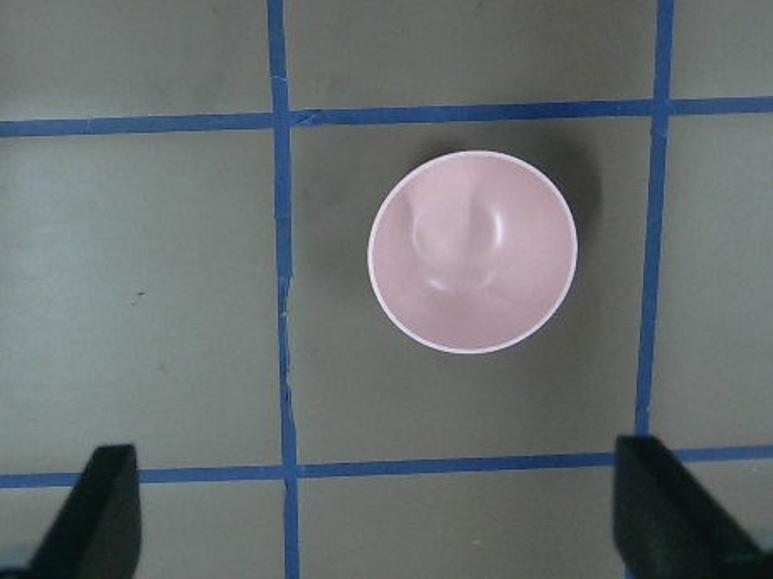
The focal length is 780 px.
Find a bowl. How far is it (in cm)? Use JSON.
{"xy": [472, 251], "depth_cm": 49.4}
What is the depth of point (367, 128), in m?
0.483
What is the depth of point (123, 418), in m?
0.515
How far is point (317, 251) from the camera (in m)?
0.498
